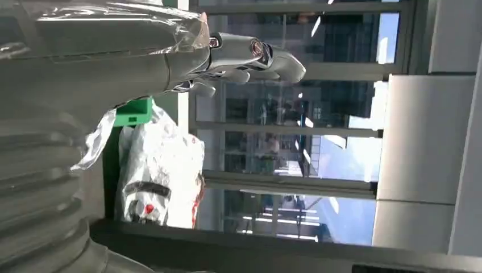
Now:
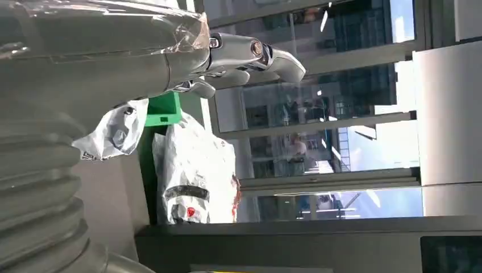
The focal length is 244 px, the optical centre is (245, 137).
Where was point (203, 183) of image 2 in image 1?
[166, 181]
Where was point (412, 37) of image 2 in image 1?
[392, 60]
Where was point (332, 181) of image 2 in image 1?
[298, 184]
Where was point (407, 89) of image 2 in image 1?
[379, 107]
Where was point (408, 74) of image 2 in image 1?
[383, 94]
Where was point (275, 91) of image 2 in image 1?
[258, 87]
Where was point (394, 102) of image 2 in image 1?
[368, 116]
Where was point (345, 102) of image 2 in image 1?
[323, 108]
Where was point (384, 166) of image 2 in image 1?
[347, 176]
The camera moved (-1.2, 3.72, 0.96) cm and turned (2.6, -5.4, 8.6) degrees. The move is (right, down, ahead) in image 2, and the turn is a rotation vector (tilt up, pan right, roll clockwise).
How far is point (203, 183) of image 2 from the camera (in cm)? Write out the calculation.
In image 1: (166, 181)
Lens distortion: small
Without the rotation = (166, 181) rotated by (-2.6, 5.4, -8.6) degrees = (198, 201)
Parallax in y = 201 - 183 = 18 px
Pixels from centre = 201 - 137 = 64 px
Depth = (focal length * move down - pixels from centre * move ahead) / parallax = (244 * 3.72 - 64 * 0.96) / 18 = (907.68 - 61.44) / 18 = 846.24 / 18 = 47.0 cm
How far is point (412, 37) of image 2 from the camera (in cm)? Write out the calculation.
In image 1: (392, 60)
Lens distortion: small
Without the rotation = (392, 60) rotated by (-2.6, 5.4, -8.6) degrees = (409, 44)
Parallax in y = 44 - 37 = 7 px, too small to triangulate
Depth ≈ 158.1 cm
